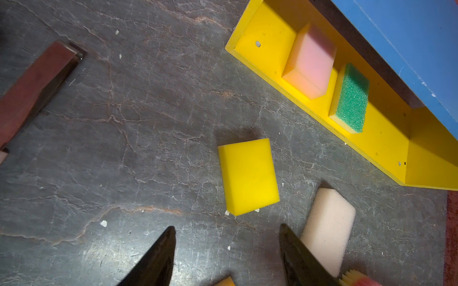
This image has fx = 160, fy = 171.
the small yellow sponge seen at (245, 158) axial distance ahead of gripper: 11.9 cm
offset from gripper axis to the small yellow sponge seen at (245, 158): Right by 2.6 cm, then down by 2.6 cm
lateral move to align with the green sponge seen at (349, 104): Right by 23.2 cm
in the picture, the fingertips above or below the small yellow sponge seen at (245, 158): Below
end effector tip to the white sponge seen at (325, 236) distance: 23.8 cm
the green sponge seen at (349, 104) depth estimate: 30.2 cm
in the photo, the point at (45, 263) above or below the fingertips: Below
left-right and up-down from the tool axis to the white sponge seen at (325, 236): Right by 15.6 cm, then down by 15.0 cm
